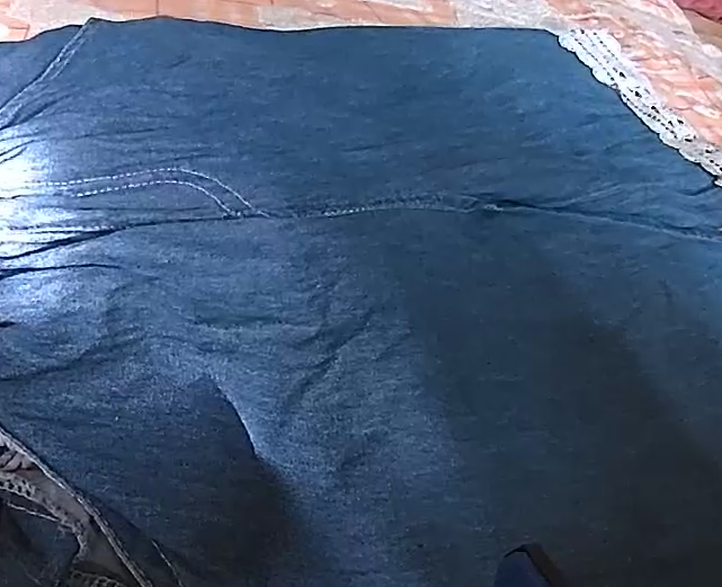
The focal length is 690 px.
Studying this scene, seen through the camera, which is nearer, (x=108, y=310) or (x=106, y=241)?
(x=108, y=310)

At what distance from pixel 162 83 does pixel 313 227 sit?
0.10 metres

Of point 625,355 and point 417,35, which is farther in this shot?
point 417,35

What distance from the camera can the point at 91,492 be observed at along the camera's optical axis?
0.455 feet

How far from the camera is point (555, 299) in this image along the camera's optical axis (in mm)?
262

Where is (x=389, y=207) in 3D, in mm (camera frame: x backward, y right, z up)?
(-267, 11, 33)

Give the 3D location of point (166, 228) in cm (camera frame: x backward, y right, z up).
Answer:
(-22.1, -6.3, 2.2)

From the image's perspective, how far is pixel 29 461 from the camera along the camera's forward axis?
143 mm

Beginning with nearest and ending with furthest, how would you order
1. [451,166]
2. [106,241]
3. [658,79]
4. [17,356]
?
[17,356] < [106,241] < [451,166] < [658,79]

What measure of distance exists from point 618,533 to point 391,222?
0.14 m

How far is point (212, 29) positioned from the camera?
333mm

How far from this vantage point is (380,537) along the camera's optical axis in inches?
6.90

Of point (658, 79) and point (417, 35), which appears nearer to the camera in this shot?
point (417, 35)

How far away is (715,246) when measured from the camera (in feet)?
1.11

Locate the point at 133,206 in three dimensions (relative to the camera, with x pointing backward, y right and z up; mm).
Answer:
(-224, -76, 30)

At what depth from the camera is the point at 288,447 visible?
0.18 m

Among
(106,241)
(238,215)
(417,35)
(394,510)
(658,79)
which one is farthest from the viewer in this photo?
(658,79)

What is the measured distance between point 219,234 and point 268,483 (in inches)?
3.66

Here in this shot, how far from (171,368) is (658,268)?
0.756 ft

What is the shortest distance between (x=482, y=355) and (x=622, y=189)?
6.58 inches

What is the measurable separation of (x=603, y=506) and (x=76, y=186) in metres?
0.20

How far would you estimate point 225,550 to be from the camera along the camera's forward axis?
0.15 metres

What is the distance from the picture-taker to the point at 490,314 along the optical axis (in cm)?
24.3
